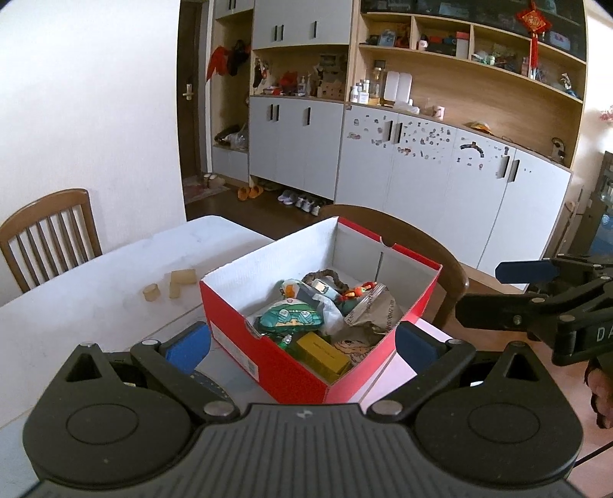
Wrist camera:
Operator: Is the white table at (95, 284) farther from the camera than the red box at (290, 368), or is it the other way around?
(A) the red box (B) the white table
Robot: B
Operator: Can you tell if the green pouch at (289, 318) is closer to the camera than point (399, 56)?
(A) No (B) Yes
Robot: B
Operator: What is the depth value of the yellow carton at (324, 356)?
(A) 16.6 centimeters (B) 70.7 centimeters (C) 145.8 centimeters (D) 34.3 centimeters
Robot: D
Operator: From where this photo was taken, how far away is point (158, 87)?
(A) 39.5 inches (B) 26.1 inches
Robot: A
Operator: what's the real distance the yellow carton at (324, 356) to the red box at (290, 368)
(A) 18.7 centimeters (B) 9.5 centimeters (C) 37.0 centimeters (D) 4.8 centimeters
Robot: B
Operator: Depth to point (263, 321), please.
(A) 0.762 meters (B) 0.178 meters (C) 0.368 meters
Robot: C
